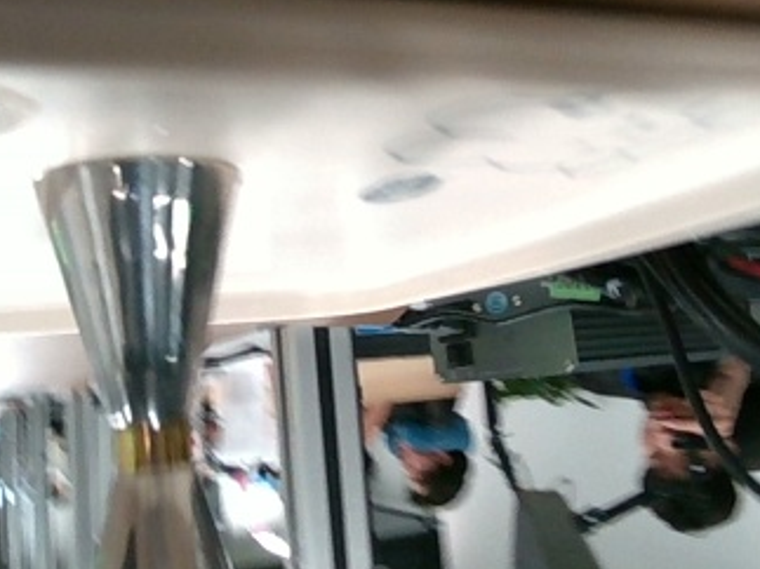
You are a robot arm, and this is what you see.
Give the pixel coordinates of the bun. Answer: not visible
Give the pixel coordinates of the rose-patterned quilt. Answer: no rose-patterned quilt visible
